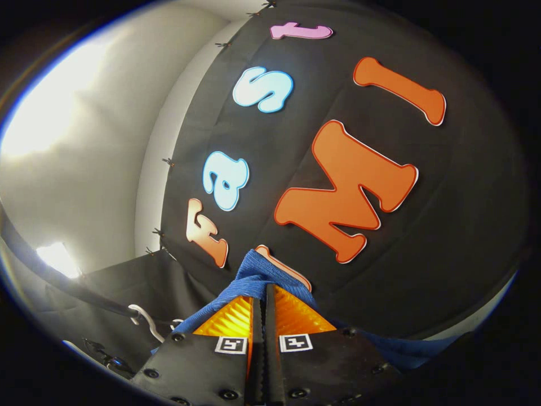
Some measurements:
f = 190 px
In terms of distance to the camera, between the surface at (198, 136) and the surface at (321, 224) the larger belongs to the surface at (198, 136).
In this photo, of the surface at (410, 168) and the surface at (183, 212), the more distant one is the surface at (183, 212).
A string stretched from the surface at (198, 136) to the surface at (321, 224) would measure 0.673m.
Of the surface at (280, 105) and the surface at (372, 211), the one in front from the camera's view is the surface at (372, 211).
The depth of the surface at (368, 309) is 0.460m.
In the real scene, the surface at (410, 168) and the surface at (368, 309) are separated by 0.528m, point to point.
